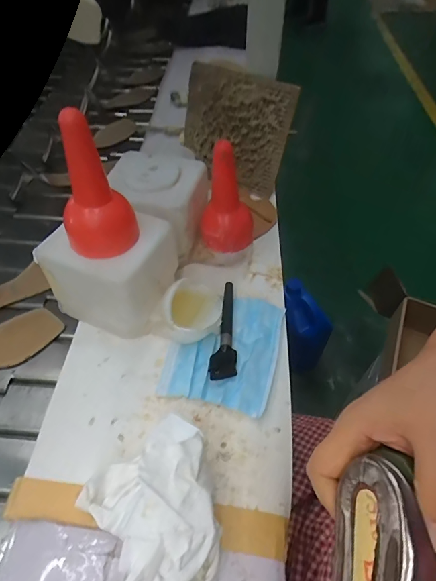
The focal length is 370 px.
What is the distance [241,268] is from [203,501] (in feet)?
0.99

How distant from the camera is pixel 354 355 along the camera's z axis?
126.0 cm

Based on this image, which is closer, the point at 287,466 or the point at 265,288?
the point at 287,466

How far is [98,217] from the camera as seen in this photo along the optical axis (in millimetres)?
369

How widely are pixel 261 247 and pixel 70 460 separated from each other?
35.1cm

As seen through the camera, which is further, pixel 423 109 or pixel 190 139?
pixel 423 109

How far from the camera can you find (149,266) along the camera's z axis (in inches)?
16.23

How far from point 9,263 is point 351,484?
1.904ft

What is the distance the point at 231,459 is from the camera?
14.41 inches

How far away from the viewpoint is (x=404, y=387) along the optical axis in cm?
25.1

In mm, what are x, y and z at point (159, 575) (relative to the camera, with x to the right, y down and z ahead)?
(-45, 220, 290)

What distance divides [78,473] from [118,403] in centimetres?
7.4

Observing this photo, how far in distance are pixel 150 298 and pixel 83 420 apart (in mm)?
147

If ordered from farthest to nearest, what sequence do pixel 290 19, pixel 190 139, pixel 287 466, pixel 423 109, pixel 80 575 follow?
pixel 290 19 → pixel 423 109 → pixel 190 139 → pixel 287 466 → pixel 80 575

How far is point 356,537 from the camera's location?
22.0cm

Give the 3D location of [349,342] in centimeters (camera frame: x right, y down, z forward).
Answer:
(44.5, 17.6, 127.0)

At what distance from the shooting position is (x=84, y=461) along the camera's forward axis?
36.7cm

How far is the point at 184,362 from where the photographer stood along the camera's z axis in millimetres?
422

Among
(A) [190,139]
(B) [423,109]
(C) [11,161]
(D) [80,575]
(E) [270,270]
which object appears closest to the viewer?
(D) [80,575]

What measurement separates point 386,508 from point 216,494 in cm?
17.8

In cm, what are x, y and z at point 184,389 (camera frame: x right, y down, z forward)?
(-3.6, 10.6, 40.3)

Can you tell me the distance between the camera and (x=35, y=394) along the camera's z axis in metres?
0.46

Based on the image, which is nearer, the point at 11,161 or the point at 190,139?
the point at 190,139
